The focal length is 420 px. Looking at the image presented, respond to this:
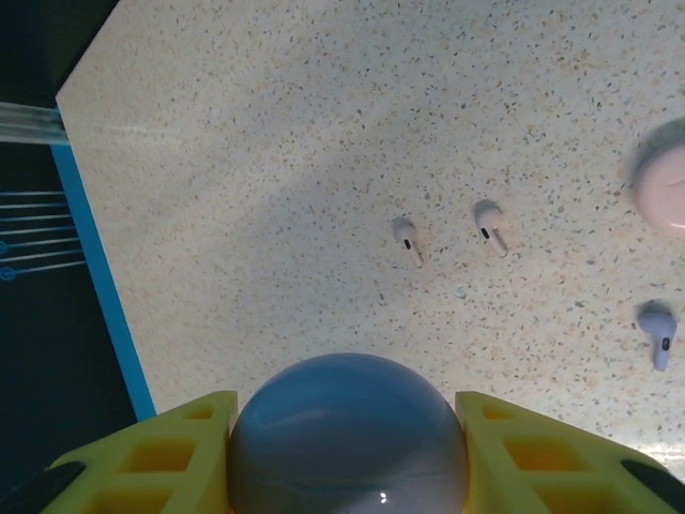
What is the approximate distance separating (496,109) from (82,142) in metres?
0.541

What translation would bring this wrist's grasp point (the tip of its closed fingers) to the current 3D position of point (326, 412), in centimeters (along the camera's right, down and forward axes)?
(-0.4, -0.9, -2.2)

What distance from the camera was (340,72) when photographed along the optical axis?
0.320 m

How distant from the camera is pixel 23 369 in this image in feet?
1.722

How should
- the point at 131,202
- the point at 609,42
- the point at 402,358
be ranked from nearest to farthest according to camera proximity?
the point at 609,42, the point at 402,358, the point at 131,202

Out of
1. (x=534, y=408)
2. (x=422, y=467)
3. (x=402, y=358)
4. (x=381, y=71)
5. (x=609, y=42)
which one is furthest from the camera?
(x=402, y=358)

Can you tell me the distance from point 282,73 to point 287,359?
0.839 ft

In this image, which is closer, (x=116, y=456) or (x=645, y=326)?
(x=116, y=456)

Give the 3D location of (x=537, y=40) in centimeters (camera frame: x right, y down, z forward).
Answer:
(11.3, -12.9, 24.3)

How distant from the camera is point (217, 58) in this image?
1.287 feet

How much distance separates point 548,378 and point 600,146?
0.144 m

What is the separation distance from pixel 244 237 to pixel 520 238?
9.93 inches

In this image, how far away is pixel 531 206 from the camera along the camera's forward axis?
10.16 inches

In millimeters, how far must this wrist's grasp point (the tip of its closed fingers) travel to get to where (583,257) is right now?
211

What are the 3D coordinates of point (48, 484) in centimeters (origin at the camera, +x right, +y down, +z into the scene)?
(-4.0, 3.0, 5.7)

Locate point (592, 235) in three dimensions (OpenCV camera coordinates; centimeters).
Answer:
(14.4, -1.5, 24.2)

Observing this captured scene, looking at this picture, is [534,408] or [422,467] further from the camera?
[534,408]

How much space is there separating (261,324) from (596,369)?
283 millimetres

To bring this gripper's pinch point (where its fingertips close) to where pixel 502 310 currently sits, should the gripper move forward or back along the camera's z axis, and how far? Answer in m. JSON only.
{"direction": "forward", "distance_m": 0.184}

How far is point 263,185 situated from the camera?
1.254 feet

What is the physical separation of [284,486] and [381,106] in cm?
28.3

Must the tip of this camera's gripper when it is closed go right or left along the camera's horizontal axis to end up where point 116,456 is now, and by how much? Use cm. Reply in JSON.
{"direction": "left", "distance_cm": 3.7}

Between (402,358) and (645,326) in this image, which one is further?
(402,358)

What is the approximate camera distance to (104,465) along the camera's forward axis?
0.204ft

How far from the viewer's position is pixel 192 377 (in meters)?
0.491

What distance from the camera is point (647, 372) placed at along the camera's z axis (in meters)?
0.236

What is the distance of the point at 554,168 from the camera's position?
24.7cm
